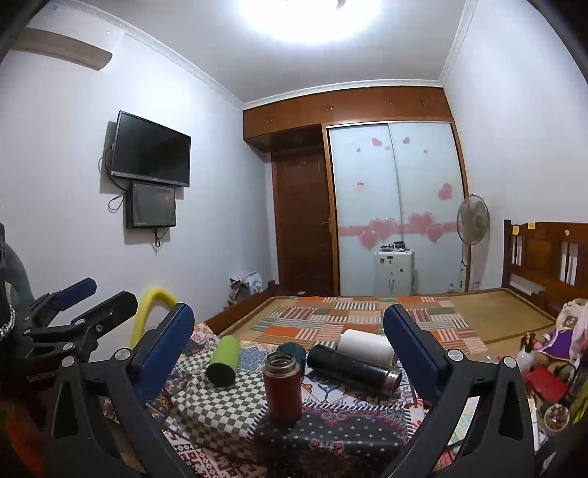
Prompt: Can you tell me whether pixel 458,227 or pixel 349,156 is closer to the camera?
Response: Pixel 458,227.

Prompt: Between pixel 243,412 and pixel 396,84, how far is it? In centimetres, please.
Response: 304 cm.

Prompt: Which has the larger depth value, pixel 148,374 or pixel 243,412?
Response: Pixel 243,412.

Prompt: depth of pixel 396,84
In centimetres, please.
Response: 195 cm.

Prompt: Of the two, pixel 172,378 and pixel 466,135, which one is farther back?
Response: Pixel 466,135.

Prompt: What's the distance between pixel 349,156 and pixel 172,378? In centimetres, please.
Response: 249 cm.

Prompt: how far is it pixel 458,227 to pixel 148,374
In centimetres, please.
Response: 208 cm.

